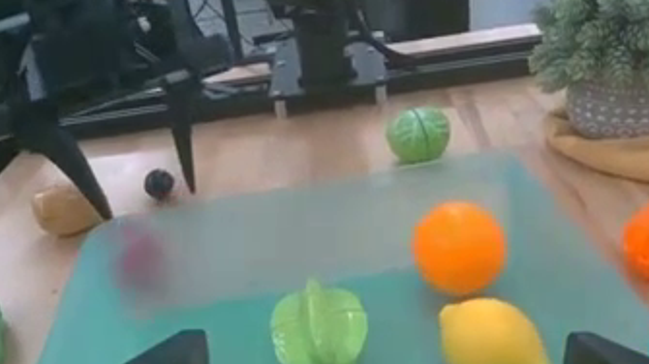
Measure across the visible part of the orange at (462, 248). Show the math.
Real size ≈ 5.2 cm
Edges: (413, 248), (506, 248)
Apparent size = 506 - 413 = 93 px
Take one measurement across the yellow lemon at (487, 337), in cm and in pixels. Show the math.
Real size ≈ 4.4 cm
Edges: (443, 346), (534, 329)
Apparent size = sqrt((534 - 443)^2 + (346 - 329)^2) = 93 px
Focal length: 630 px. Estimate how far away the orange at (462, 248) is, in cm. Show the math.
Depth = focal length * real size / apparent size = 630 * 5.2 / 93 = 35.2 cm
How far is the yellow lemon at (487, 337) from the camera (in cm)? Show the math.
Depth = focal length * real size / apparent size = 630 * 4.4 / 93 = 29.8 cm
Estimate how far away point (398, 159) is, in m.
0.543
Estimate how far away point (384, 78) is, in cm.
64.7
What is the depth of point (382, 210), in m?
0.387
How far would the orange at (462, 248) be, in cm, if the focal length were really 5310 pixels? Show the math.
Depth = focal length * real size / apparent size = 5310 * 5.2 / 93 = 296.9 cm
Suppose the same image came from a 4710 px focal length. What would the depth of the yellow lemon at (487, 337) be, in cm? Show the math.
Depth = focal length * real size / apparent size = 4710 * 4.4 / 93 = 222.8 cm
